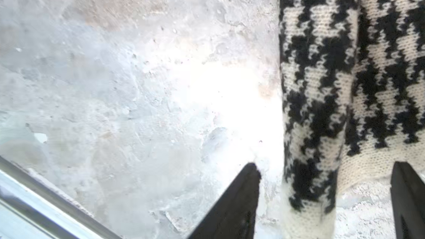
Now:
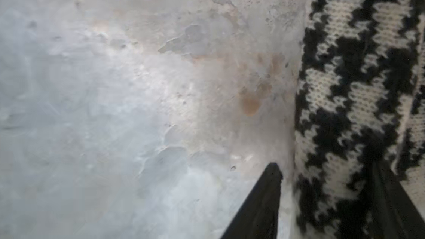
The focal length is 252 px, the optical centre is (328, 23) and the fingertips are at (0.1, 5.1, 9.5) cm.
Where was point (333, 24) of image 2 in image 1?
[289, 28]
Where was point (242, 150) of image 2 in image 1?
[264, 126]
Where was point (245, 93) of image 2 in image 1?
[261, 86]
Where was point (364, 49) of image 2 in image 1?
[307, 42]
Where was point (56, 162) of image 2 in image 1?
[155, 139]
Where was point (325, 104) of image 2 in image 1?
[294, 87]
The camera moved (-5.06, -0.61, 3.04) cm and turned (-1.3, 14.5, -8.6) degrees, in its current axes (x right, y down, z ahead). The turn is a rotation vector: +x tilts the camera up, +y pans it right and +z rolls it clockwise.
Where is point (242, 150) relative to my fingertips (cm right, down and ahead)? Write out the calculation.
In image 1: (264, 126)
Lens distortion: small
Corrected for the turn = (264, 126) rotated by (1.3, -14.5, 8.6) degrees = (174, 114)
Shift in x = 174 - 242 = -68 px
Pixels from centre = 174 - 328 = -154 px
Depth = (focal length · move right - pixels from centre · move ahead) / shift = (252 · (-5.06) - (-154) · 3.04) / (-68) = (-1275.12 - (-468.16)) / (-68) = -806.96 / (-68) = 11.9 cm
Right of the camera ≈ -4.0 cm
Down from the camera ≈ 5.6 cm
Offset = (right, down, depth) - fingertips = (-4.0, 5.6, 11.9) - (0.1, 5.1, 9.5) = (-4.1, 0.5, 2.4) cm
Is that point where the fingertips would close? no
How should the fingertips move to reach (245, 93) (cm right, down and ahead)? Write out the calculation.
In image 1: (261, 86)
Lens distortion: small
Corrected for the turn = (261, 86) rotated by (1.3, -14.5, 8.6) degrees = (177, 70)
Shift in x = 177 - 245 = -68 px
Pixels from centre = 177 - 328 = -151 px
Depth = (focal length · move right - pixels from centre · move ahead) / shift = (252 · (-5.06) - (-151) · 3.04) / (-68) = (-1275.12 - (-459.04)) / (-68) = -816.08 / (-68) = 12.0 cm
Right of the camera ≈ -4.0 cm
Down from the camera ≈ 3.1 cm
Offset = (right, down, depth) - fingertips = (-4.0, 3.1, 12.0) - (0.1, 5.1, 9.5) = (-4.1, -2.0, 2.5) cm
Is that point where the fingertips would close? no
